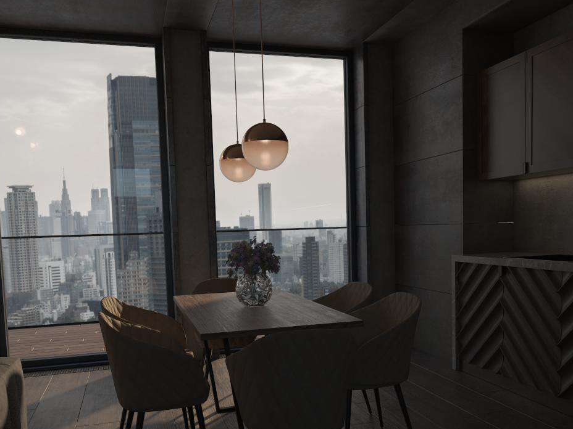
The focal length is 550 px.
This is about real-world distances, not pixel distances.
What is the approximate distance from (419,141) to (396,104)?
0.63m

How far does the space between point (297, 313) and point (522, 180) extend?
2653 millimetres

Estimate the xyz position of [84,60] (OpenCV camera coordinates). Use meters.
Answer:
(-1.82, -1.38, 5.09)

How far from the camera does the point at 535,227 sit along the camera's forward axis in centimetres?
436

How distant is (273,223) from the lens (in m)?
5.53

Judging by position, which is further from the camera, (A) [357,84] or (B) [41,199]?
(A) [357,84]

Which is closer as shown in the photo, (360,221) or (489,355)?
(489,355)

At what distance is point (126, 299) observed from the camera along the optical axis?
511cm

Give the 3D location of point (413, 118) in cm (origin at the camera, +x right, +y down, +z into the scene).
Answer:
(120, -90, 525)

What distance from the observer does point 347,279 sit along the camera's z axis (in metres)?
5.74

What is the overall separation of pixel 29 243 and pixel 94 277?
62 cm

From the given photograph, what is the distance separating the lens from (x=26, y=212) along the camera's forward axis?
193 inches

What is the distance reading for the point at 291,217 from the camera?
5590mm

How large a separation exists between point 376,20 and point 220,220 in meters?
2.31

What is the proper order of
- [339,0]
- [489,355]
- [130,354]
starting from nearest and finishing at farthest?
[130,354], [489,355], [339,0]

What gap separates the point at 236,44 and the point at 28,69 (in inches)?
74.4

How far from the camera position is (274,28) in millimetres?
5097

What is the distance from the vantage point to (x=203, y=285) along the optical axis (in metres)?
4.20

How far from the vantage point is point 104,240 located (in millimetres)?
5077

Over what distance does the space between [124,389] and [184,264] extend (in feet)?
8.50

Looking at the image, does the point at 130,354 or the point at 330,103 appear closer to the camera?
the point at 130,354

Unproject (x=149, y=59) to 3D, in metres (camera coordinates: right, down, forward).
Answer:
(-1.27, -1.43, 5.25)

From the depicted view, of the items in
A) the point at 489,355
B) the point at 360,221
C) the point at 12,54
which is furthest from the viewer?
the point at 360,221
